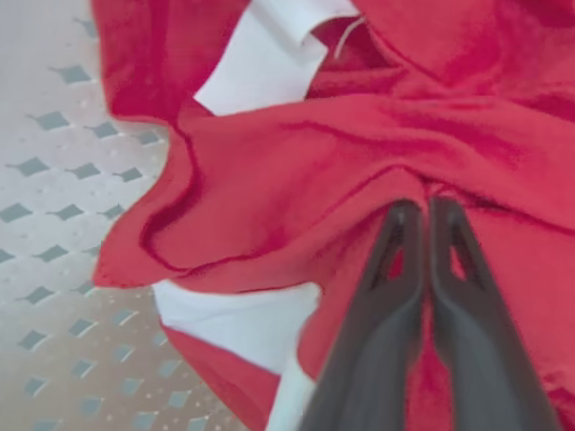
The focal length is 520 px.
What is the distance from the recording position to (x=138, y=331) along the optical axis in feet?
0.653

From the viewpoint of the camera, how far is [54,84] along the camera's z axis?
133mm

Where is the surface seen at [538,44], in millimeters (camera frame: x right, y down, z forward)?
(58, -40, 107)

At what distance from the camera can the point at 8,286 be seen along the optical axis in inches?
6.23

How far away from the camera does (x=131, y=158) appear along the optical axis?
163 millimetres

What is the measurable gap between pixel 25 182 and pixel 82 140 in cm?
1.6

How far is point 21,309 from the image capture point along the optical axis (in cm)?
16.3

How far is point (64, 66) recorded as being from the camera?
0.430 feet

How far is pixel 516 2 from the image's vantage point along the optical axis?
0.360ft

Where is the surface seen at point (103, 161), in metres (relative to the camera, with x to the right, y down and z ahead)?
(-0.049, -0.015, 0.158)

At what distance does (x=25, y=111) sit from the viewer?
0.133 m

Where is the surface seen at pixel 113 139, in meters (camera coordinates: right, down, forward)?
(-0.046, -0.021, 0.155)

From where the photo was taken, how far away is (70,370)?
0.177 m
